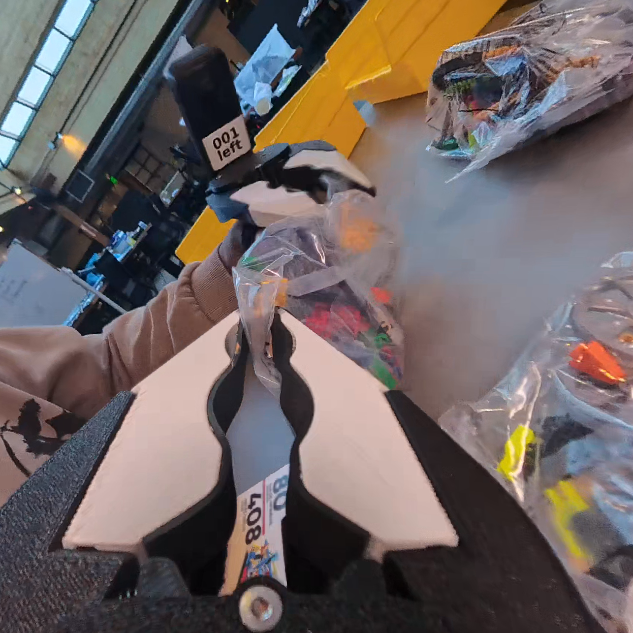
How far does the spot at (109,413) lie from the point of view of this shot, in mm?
81mm.
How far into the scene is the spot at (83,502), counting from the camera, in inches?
2.4in.
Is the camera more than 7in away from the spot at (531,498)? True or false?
False.
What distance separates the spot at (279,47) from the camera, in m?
2.633m.
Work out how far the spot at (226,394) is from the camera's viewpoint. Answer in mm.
96mm.
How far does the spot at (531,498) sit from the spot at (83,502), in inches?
5.0in.
